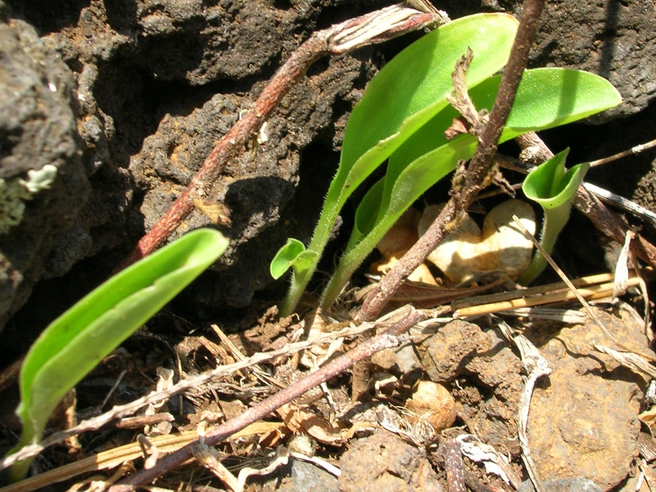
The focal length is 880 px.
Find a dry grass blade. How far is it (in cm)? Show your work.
Pixel: (537, 296)
Opposite edges: (452, 309), (639, 280)
Apparent size = √((639 - 452)² + (309 - 280)²) = 189 px
Physical size ≈ 4.4 cm
Depth = focal length · physical size / apparent size = 880 · 4.4 / 189 = 20.5 cm
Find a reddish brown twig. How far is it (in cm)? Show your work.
Pixel: (271, 98)
Opposite edges: (122, 263), (400, 4)
Apparent size = √((400 - 122)² + (263 - 4)²) = 380 px
Physical size ≈ 7.5 cm
Depth = focal length · physical size / apparent size = 880 · 7.5 / 380 = 17.4 cm
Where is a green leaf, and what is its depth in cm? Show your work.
Pixel: (406, 108)
Opposite edges: (281, 312), (485, 13)
Apparent size = √((485 - 281)² + (312 - 13)²) = 362 px
Physical size ≈ 7.3 cm
Depth = focal length · physical size / apparent size = 880 · 7.3 / 362 = 17.7 cm
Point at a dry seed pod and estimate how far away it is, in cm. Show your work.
Pixel: (484, 243)
Opposite edges: (429, 255), (534, 233)
Apparent size = √((534 - 429)² + (255 - 233)²) = 107 px
Physical size ≈ 2.6 cm
Depth = focal length · physical size / apparent size = 880 · 2.6 / 107 = 21.4 cm
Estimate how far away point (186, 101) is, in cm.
18.5
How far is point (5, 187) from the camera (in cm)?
14.0
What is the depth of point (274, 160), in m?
0.185
